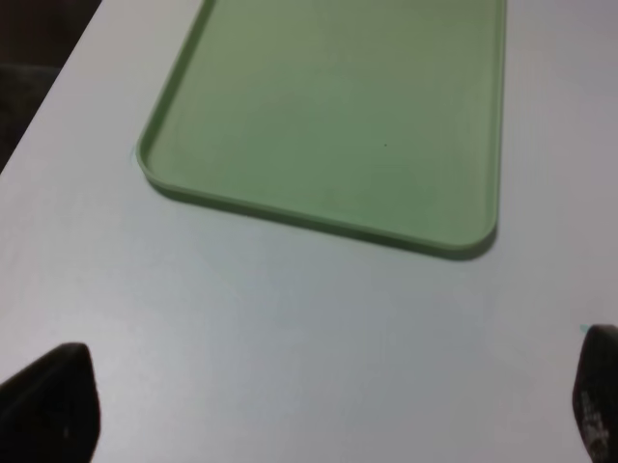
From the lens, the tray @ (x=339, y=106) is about 462 mm away.
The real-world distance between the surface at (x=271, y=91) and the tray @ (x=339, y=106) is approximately 55 mm.
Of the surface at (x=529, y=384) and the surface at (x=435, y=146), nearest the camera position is the surface at (x=529, y=384).
